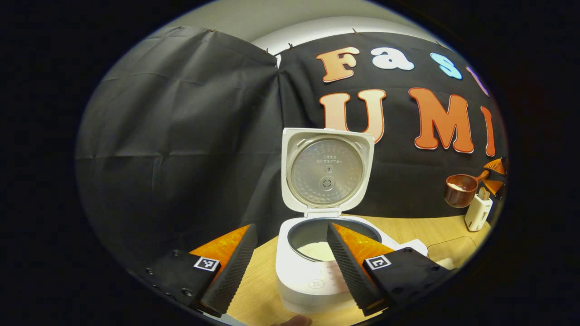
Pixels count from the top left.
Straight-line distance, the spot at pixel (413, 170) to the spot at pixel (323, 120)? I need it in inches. 22.3 in
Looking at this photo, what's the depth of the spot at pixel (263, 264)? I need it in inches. 13.2 in
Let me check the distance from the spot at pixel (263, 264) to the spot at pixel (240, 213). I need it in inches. 16.6 in
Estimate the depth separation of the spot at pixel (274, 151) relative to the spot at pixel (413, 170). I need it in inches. 16.8 in
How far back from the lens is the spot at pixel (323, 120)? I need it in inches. 30.3 in
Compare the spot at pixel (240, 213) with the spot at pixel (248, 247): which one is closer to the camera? the spot at pixel (248, 247)
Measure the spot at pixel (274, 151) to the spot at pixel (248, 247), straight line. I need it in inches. 32.1 in
